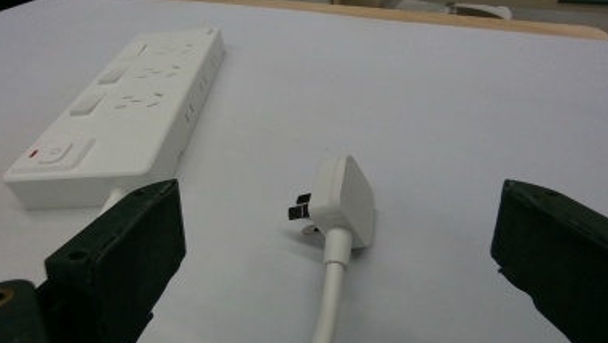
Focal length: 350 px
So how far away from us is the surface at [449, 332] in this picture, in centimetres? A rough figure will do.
Roughly 14 cm

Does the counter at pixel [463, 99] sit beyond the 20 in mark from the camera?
No

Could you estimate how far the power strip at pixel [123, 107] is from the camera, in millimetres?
Roughly 238 mm

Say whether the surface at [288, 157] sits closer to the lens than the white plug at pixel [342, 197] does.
No

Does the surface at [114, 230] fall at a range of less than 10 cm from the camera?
Yes

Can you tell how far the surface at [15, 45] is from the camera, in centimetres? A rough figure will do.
Roughly 42 cm

